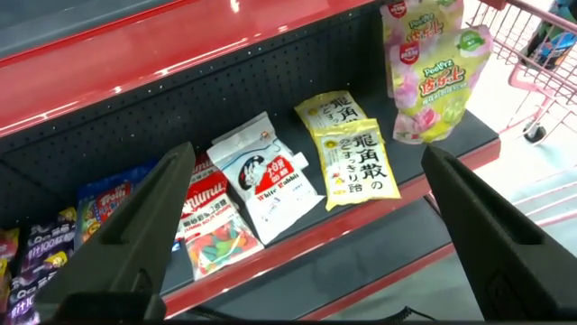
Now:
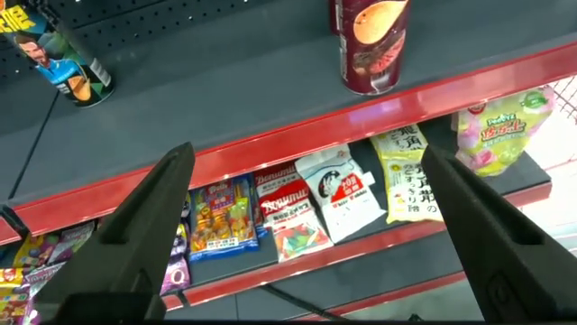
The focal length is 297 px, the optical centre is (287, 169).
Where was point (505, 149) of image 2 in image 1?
[447, 105]
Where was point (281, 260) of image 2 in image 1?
[198, 277]
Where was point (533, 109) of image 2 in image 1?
[470, 52]
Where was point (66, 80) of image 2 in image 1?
out of view
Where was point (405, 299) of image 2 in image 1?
[368, 298]
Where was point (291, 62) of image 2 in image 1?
out of view
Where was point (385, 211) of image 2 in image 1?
[323, 197]
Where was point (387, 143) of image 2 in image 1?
[319, 119]
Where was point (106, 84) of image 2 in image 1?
out of view
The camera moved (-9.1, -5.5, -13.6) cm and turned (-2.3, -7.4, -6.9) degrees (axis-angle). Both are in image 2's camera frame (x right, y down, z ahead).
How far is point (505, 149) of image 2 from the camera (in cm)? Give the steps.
Same point in image 1: (447, 105)
Lens distortion: small
Corrected for the turn = (447, 105) rotated by (2.3, 7.4, 6.9) degrees = (510, 110)
Parallax in y = 110 - 149 = -39 px
Pixels from centre = 110 - 169 = -59 px
Depth = (focal length · move down - pixels from centre · move ahead) / parallax = (297 · (-5.5) - (-59) · (-13.6)) / (-39) = (-1633.5 - 802.4) / (-39) = -2435.9 / (-39) = 62.5 cm
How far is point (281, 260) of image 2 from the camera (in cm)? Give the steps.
Same point in image 1: (198, 277)
Lens distortion: small
Corrected for the turn = (198, 277) rotated by (2.3, 7.4, 6.9) degrees = (228, 252)
Parallax in x = 228 - 281 = -53 px
Pixels from centre = 228 - 287 = -59 px
Depth = (focal length · move right - pixels from centre · move ahead) / parallax = (297 · (-9.1) - (-59) · (-13.6)) / (-53) = (-2702.7 - 802.4) / (-53) = -3505.1 / (-53) = 66.1 cm
